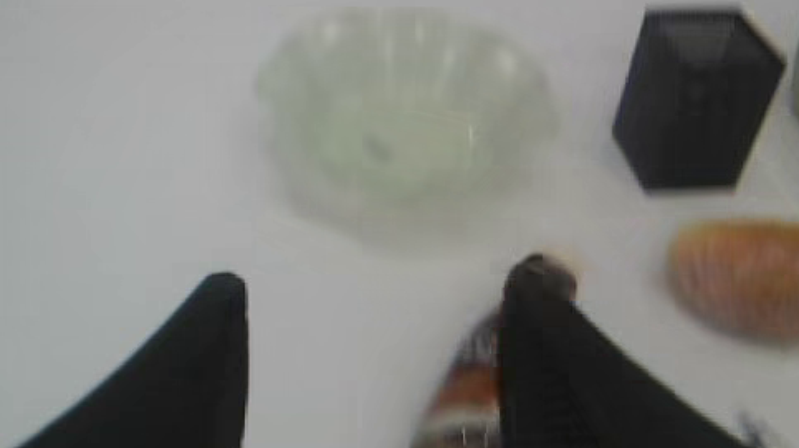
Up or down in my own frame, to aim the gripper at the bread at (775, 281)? For pointing at the bread at (775, 281), the required vertical shift in gripper coordinates is down.
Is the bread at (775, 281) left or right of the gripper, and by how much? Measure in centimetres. The lateral shift required before the jaws line up with the bread at (775, 281) is 23.8 centimetres right.
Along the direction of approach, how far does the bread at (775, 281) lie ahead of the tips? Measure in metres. The forward distance from the fingertips along the approach axis to the bread at (775, 281) is 0.311 metres.
